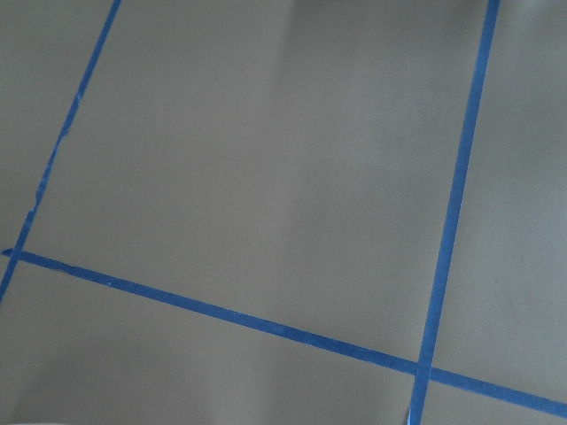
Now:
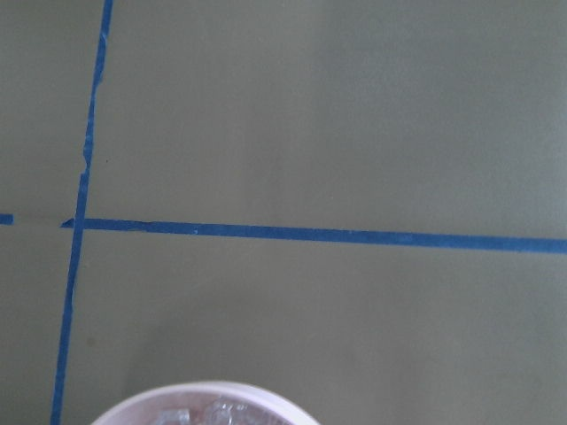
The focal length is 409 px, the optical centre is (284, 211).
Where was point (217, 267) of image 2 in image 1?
[118, 319]
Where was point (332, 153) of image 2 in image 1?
[236, 240]
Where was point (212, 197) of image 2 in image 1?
[129, 255]
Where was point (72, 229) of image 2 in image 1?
[8, 258]
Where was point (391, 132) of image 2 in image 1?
[287, 233]
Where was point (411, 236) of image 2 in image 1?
[283, 328]
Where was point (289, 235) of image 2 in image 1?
[184, 304]
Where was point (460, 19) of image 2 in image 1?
[364, 149]
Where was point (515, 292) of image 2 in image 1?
[356, 398]
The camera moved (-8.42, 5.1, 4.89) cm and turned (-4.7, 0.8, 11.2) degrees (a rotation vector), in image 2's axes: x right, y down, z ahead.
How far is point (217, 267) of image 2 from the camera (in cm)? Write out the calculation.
Same point in image 1: (118, 319)
Lens distortion: small
Without the rotation = (118, 319) rotated by (4.7, -0.8, -11.2) degrees = (136, 314)
Shift in x = 136 - 217 = -81 px
Pixels from centre = 136 - 284 = -148 px
Depth = (focal length * move right - pixels from centre * move ahead) / shift = (409 * (-8.42) - (-148) * 4.89) / (-81) = (-3443.78 - (-723.72)) / (-81) = -2720.06 / (-81) = 33.6 cm
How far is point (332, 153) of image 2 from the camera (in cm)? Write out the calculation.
Same point in image 1: (236, 240)
Lens distortion: small
Without the rotation = (236, 240) rotated by (4.7, -0.8, -11.2) degrees = (234, 216)
Shift in x = 234 - 332 = -98 px
Pixels from centre = 234 - 284 = -50 px
Depth = (focal length * move right - pixels from centre * move ahead) / shift = (409 * (-8.42) - (-50) * 4.89) / (-98) = (-3443.78 - (-244.5)) / (-98) = -3199.28 / (-98) = 32.6 cm
